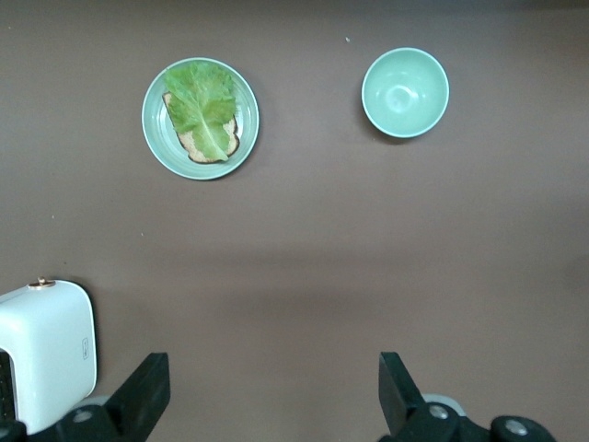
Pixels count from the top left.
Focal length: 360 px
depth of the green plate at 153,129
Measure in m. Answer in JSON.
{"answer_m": 0.607}

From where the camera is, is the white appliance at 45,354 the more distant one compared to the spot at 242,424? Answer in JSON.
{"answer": false}

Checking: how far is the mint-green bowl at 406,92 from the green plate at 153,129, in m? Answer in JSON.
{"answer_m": 0.431}

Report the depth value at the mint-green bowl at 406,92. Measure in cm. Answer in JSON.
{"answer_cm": 58.7}

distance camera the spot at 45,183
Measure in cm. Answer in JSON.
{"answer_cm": 64.3}

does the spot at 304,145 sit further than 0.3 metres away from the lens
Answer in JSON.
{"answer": true}

